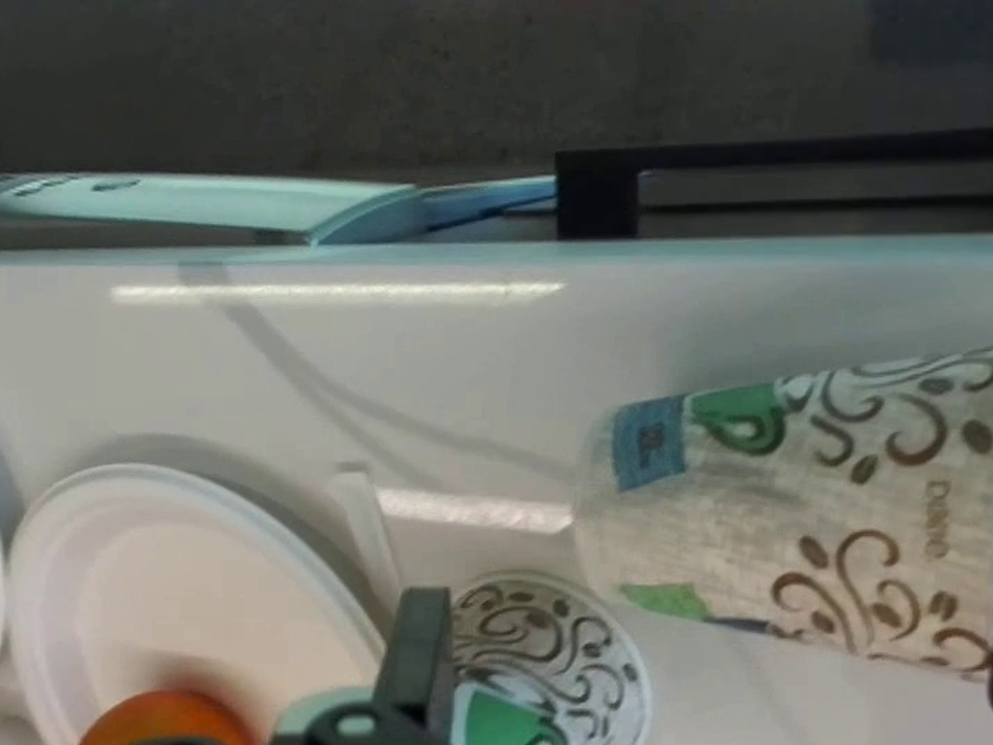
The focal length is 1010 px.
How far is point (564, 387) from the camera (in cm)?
33.4
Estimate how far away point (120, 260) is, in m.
0.40
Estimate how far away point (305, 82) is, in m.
1.33
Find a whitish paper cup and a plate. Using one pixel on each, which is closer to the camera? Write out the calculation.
Whitish paper cup: at (823, 509), depth ≈ 24.0 cm
Plate: at (173, 592), depth ≈ 45.1 cm
Compare the depths: 24.0 < 45.1
Closer to the camera: whitish paper cup
